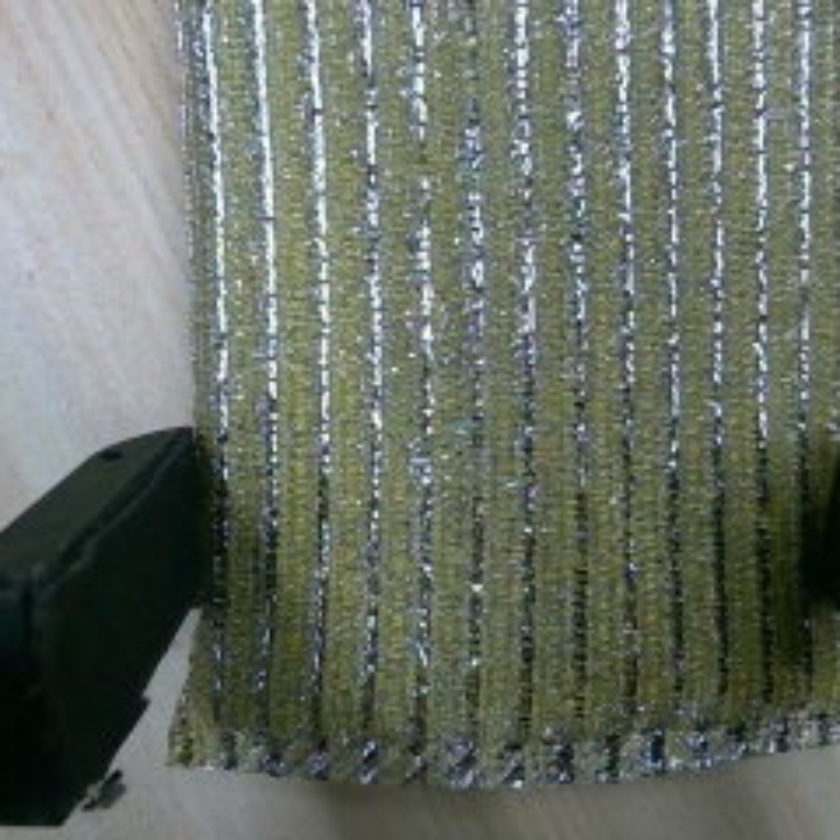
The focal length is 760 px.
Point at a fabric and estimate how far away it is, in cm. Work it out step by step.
Location: (516, 183)
Edges: (201, 393), (838, 393)
Span in the image = 838 - 201 = 637 px
Actual span ≈ 7.3 cm
Distance from the camera = focal length · actual span / span in the image = 760 · 7.3 / 637 = 8.7 cm
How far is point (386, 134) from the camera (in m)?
0.083
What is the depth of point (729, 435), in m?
0.086
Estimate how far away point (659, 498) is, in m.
0.086
